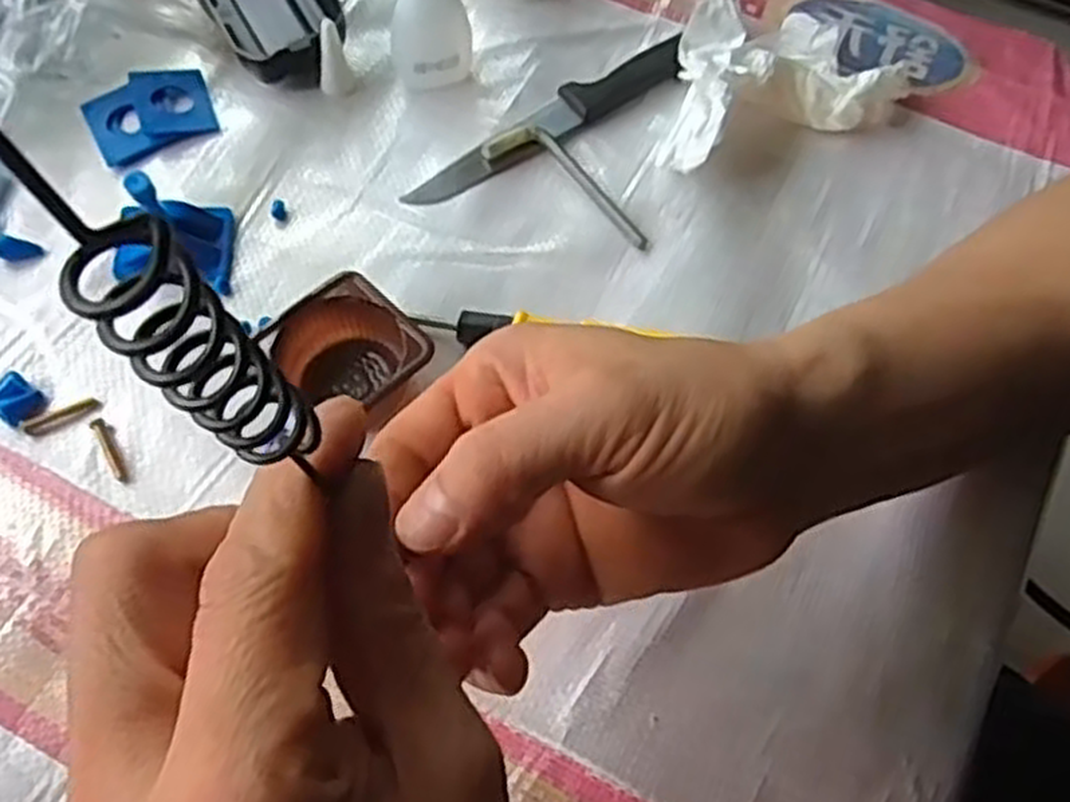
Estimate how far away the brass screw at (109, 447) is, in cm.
34.4
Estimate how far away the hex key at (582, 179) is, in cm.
40.0
